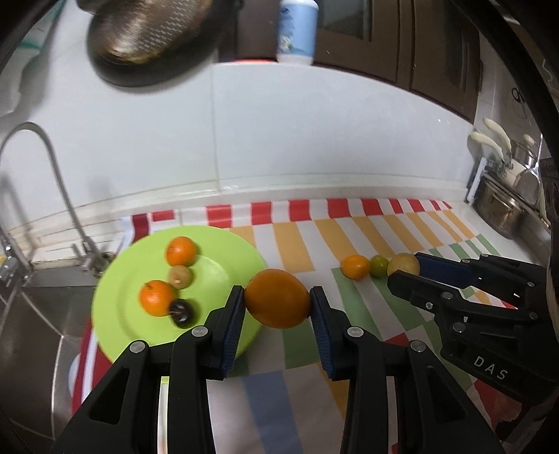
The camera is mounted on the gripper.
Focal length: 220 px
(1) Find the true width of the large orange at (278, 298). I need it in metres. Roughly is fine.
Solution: 0.04
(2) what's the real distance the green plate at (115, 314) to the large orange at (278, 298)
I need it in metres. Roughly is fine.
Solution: 0.21
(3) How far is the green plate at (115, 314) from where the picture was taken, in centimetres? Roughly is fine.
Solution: 18
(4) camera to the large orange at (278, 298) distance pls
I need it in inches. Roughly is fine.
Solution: 4
